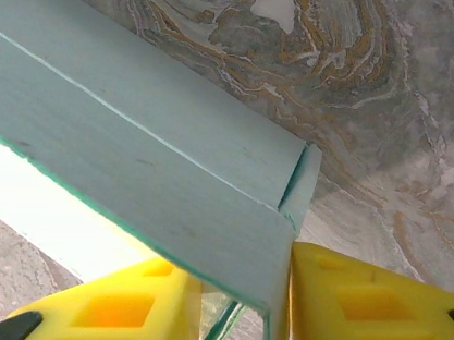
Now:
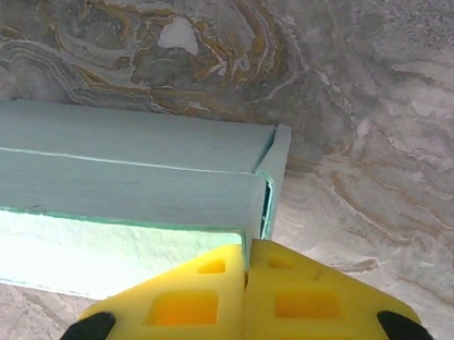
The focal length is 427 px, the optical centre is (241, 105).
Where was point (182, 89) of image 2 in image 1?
[260, 67]
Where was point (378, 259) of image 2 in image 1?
hidden
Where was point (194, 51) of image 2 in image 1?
[287, 29]
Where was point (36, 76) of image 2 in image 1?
[109, 3]
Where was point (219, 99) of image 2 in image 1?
[298, 91]
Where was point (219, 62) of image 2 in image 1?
[311, 50]
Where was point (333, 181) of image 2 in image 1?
[395, 223]
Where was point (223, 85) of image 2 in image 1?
[308, 77]
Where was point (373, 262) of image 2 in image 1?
hidden
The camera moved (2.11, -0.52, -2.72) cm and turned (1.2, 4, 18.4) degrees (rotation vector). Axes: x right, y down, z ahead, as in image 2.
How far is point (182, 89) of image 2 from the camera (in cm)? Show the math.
Match in image 1: (260, 67)
Lens distortion: small
With the camera's turn undone = (260, 67) rotated by (-1.2, -4, -18.4) degrees = (219, 77)
Disparity in x = 219 - 182 = 37 px
Pixels from centre = 219 - 241 = -22 px
Depth = (focal length * move right - pixels from centre * move ahead) / disparity = (427 * 2.11 - (-22) * (-2.72)) / 37 = (900.97 - 59.84) / 37 = 841.13 / 37 = 22.7 cm
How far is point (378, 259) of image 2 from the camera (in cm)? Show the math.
Match in image 1: hidden, so can't triangulate
Depth ~ 21.5 cm
